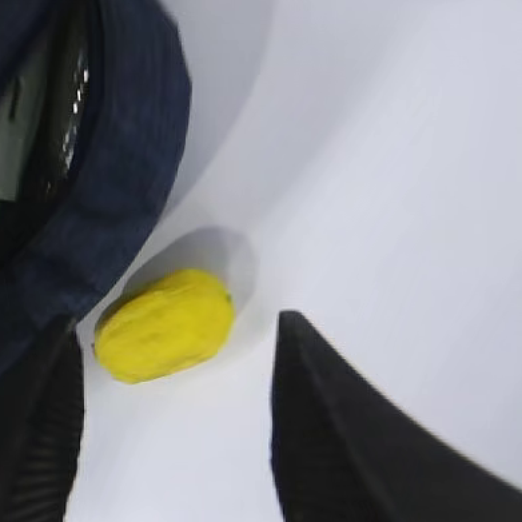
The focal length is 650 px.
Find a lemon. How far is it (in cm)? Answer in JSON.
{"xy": [172, 326], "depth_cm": 30.5}
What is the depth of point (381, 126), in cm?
33.6
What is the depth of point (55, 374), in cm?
9.5
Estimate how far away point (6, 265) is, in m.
0.305
